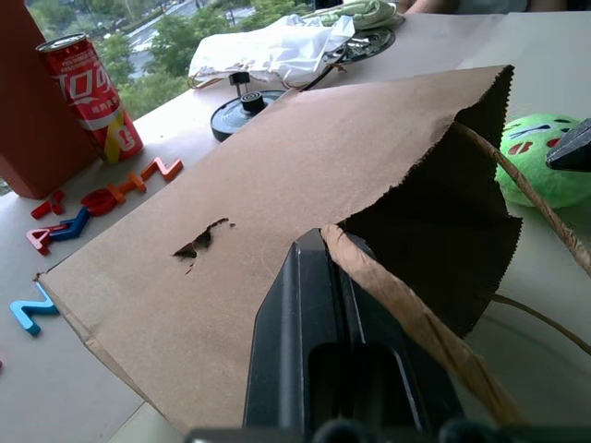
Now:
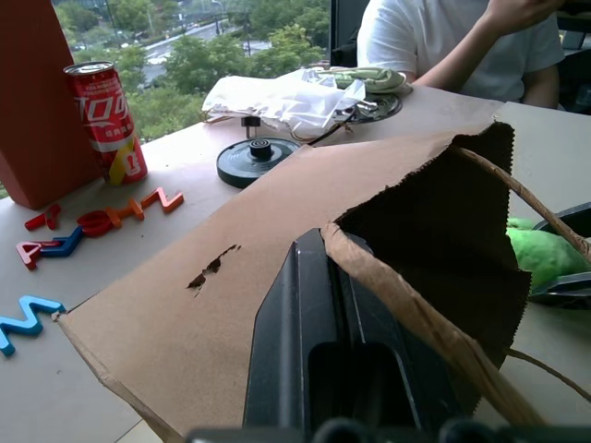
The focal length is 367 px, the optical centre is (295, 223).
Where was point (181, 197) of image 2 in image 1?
[180, 164]
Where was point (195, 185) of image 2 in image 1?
[192, 150]
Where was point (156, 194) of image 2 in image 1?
[154, 164]
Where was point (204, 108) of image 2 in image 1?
[191, 74]
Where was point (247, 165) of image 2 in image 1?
[241, 121]
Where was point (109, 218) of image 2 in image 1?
[112, 194]
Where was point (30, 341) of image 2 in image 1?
[53, 320]
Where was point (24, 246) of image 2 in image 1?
[33, 234]
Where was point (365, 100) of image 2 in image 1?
[355, 37]
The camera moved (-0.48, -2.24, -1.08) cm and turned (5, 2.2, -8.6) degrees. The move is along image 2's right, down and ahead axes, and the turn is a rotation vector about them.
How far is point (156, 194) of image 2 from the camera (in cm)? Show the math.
Same point in image 1: (154, 164)
Lens distortion: small
With the camera's turn undone = (154, 164) rotated by (-5, -2.2, 8.6) degrees = (148, 174)
Shift in y = 174 - 194 = -20 px
Pixels from centre = 174 - 223 = -49 px
Depth = (focal length * move down - pixels from centre * move ahead) / shift = (367 * (-2.24) - (-49) * (-1.08)) / (-20) = (-822.08 - 52.92) / (-20) = -875 / (-20) = 43.8 cm
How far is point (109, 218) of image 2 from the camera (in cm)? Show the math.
Same point in image 1: (112, 194)
Lens distortion: small
With the camera's turn undone = (112, 194) rotated by (-5, -2.2, 8.6) degrees = (99, 197)
Shift in y = 197 - 218 = -21 px
Pixels from centre = 197 - 223 = -26 px
Depth = (focal length * move down - pixels from centre * move ahead) / shift = (367 * (-2.24) - (-26) * (-1.08)) / (-21) = (-822.08 - 28.08) / (-21) = -850.16 / (-21) = 40.5 cm
